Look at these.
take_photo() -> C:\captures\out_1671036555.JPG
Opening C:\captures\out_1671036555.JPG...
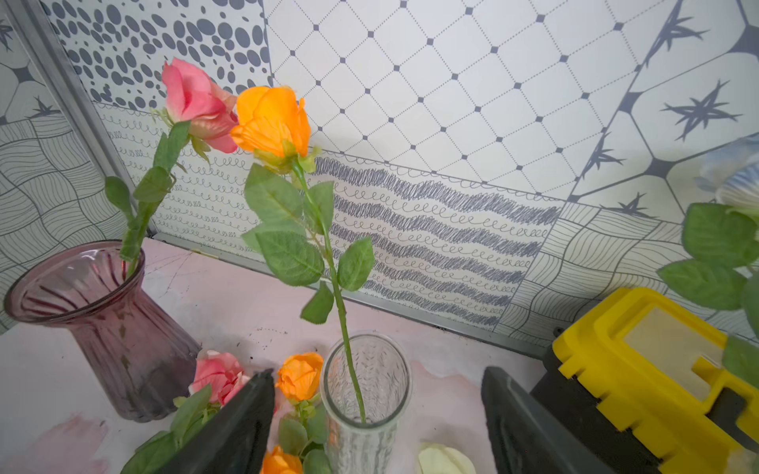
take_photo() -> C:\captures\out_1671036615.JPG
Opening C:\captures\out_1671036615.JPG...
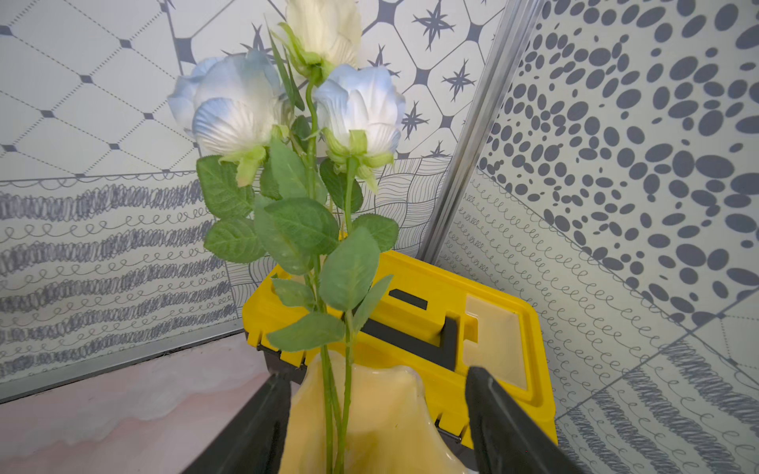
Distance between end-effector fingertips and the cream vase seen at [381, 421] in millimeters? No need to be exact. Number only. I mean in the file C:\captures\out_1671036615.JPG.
173
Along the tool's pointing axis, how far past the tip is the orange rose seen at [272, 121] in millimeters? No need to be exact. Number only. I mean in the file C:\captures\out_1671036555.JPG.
153
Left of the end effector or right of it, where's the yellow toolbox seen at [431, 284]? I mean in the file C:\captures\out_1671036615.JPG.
right
